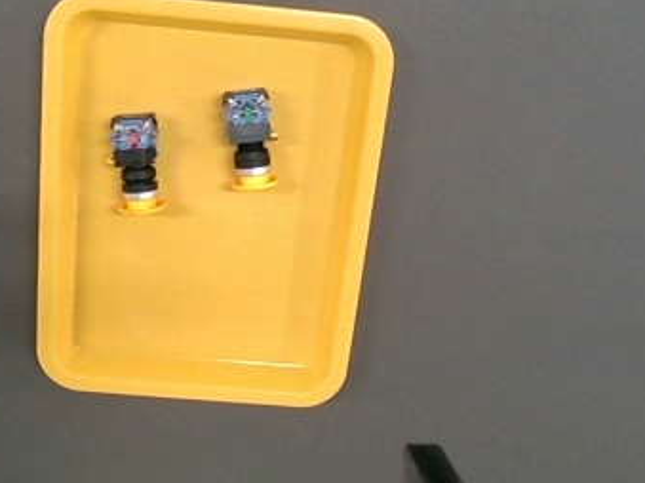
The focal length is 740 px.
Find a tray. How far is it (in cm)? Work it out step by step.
Location: (217, 305)
Endpoints: (184, 397), (224, 2)
Size in the image = √((224 - 184)² + (397 - 2)²) = 397 px
Real size ≈ 33.5 cm
Distance from the camera = focal length · real size / size in the image = 740 · 33.5 / 397 = 62.4 cm
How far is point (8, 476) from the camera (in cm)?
69.3
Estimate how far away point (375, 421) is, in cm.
68.2
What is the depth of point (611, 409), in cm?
68.3
